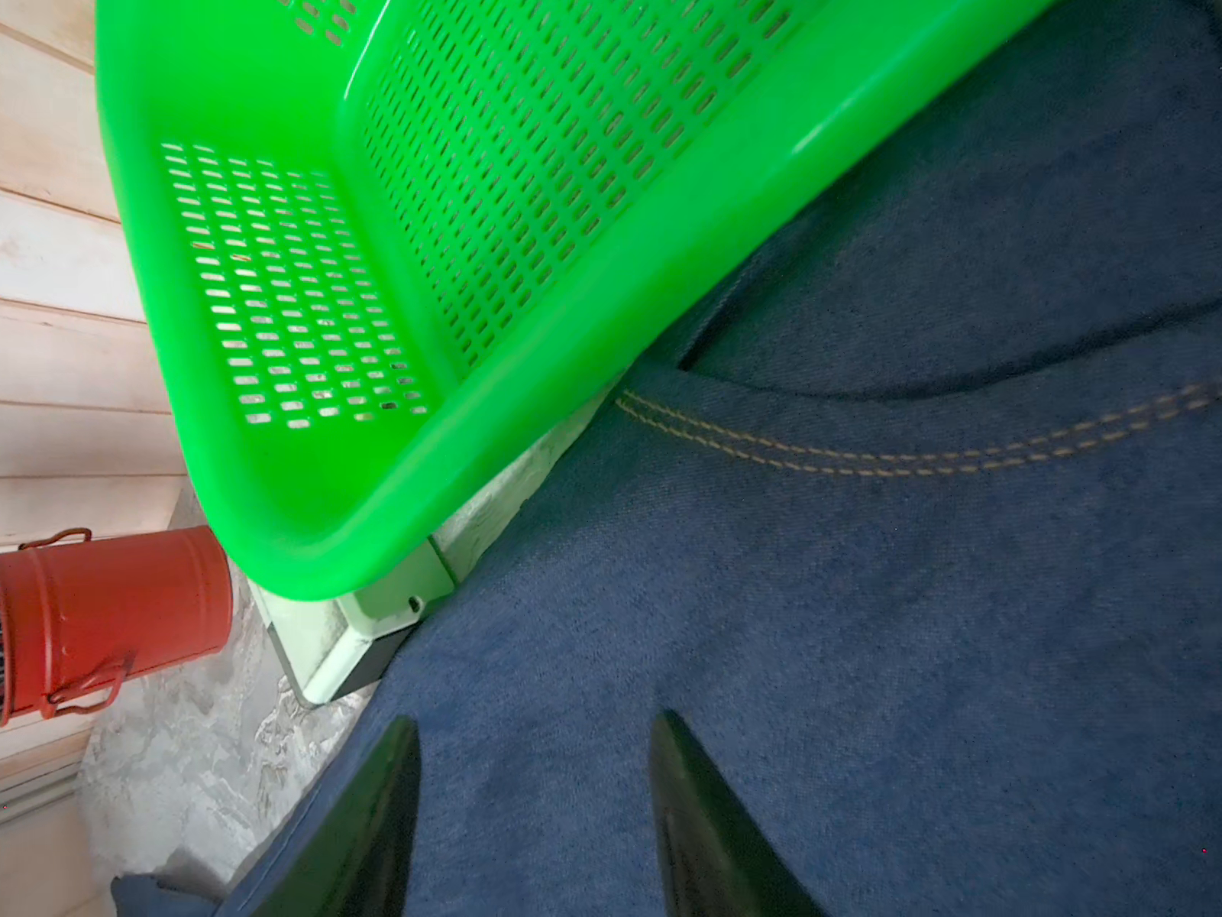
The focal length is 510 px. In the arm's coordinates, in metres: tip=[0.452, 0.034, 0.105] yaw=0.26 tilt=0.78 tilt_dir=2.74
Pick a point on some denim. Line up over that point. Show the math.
Denim: at (914, 526)
Where the gripper would land: (707, 623)
Gap right in the picture ≈ 0.051 m
Gap up in the picture ≈ 0.033 m
Picture right, in the arm's axes = (cos(yaw), sin(yaw)) = (cos(0.26), sin(0.26)) = (0.966, 0.257)
Picture up, in the arm's axes = (-sin(yaw), cos(yaw)) = (-0.257, 0.966)
Move = gap right · picture right + gap up · picture up = 0.051 · (0.966, 0.257) + 0.033 · (-0.257, 0.966) = (0.041, 0.045) m
Goal = tip + move = (0.452, 0.034) + (0.041, 0.045) = (0.493, 0.079) m
Length of the move = √(0.041² + 0.045²) = 0.061 m
Lined up before moving (within 0.02 m)? 0.061 ≥ 0.02, so no
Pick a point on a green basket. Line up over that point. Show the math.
Green basket: at (436, 199)
Where the gripper would land: (707, 623)
Gap right in the picture ≈ -0.115 m
Gap up in the picture ≈ 0.148 m
Picture right, in the arm's axes = (cos(yaw), sin(yaw)) = (cos(0.26), sin(0.26)) = (0.966, 0.257)
Picture up, in the arm's axes = (-sin(yaw), cos(yaw)) = (-0.257, 0.966)
Move = gap right · picture right + gap up · picture up = -0.115 · (0.966, 0.257) + 0.148 · (-0.257, 0.966) = (-0.149, 0.113) m
Goal = tip + move = (0.452, 0.034) + (-0.149, 0.113) = (0.303, 0.147) m
Length of the move = √((-0.149)² + 0.113²) = 0.187 m
Lined up before moving (within 0.02 m)? 0.187 ≥ 0.02, so no
